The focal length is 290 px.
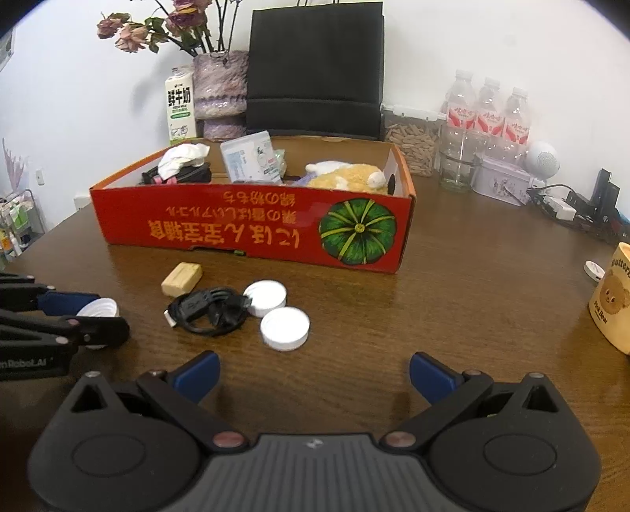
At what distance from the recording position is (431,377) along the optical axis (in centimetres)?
10.9

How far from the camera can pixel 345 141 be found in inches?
14.96

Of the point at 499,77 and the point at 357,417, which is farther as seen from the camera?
the point at 499,77

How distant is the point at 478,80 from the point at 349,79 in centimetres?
27.7

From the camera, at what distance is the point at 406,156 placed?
47.4cm

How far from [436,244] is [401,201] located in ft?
0.368

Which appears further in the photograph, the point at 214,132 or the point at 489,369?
the point at 214,132

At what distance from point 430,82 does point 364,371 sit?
22.88 inches

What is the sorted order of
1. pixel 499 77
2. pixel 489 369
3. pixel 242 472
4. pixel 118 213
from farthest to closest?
pixel 499 77, pixel 118 213, pixel 489 369, pixel 242 472

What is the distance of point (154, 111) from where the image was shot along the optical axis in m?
0.640

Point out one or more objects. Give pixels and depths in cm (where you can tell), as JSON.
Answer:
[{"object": "beige block", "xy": [182, 279], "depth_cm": 21.3}, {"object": "red box", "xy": [252, 232], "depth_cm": 23.9}, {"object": "black cable", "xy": [209, 311]}]

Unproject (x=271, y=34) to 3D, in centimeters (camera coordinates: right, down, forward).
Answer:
(-8.1, -46.2, 38.8)

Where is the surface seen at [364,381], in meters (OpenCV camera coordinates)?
(0.028, 0.056, 0.163)

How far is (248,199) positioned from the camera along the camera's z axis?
219mm

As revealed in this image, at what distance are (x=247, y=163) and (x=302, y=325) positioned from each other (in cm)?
19.8

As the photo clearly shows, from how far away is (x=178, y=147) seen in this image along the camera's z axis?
0.995 ft

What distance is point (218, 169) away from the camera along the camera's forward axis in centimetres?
43.9

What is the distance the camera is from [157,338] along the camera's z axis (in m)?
0.180
